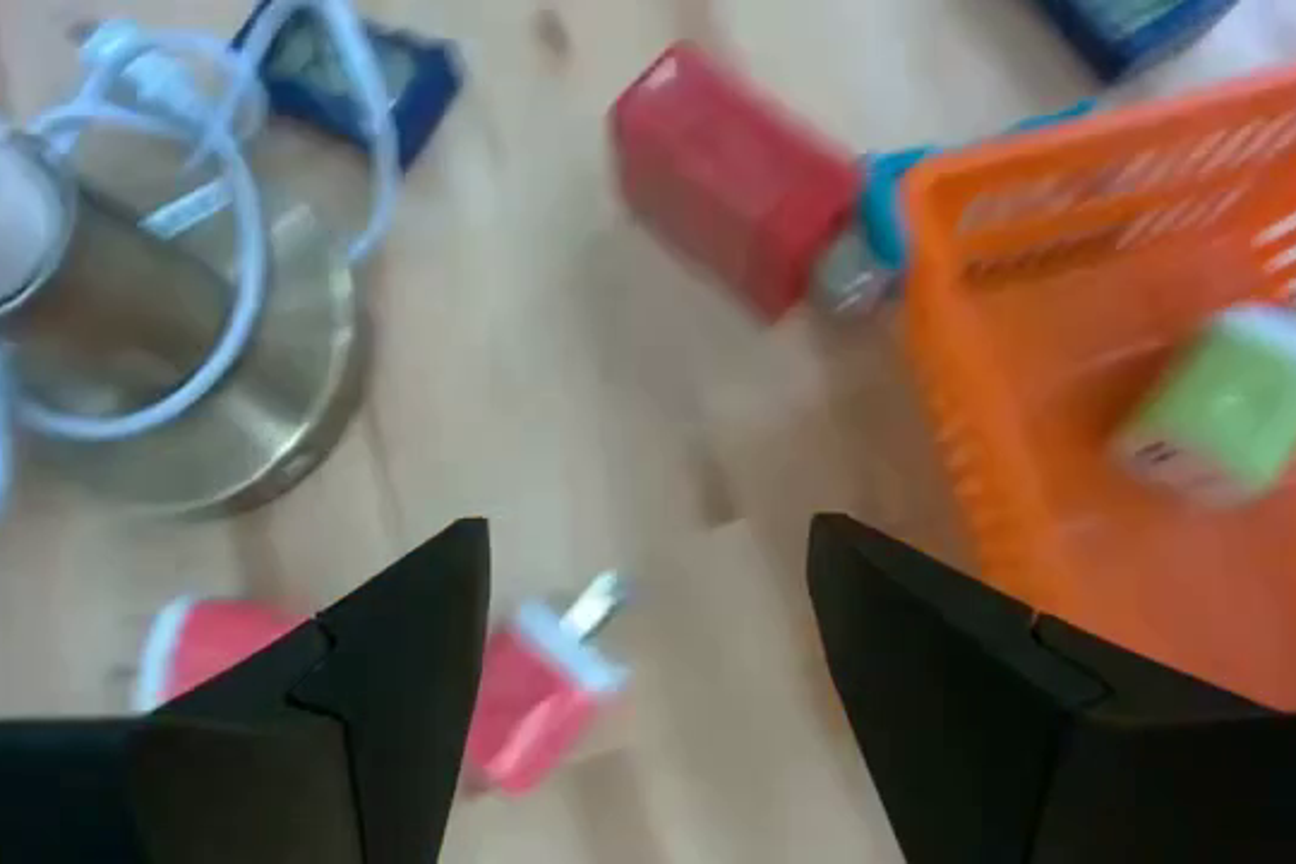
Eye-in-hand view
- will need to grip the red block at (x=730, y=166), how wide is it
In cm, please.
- 5.8 centimeters
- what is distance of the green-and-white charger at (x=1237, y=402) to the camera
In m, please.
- 0.167 meters
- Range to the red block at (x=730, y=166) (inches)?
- 6.9 inches
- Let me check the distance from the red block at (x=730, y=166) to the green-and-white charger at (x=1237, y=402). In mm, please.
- 121 millimeters
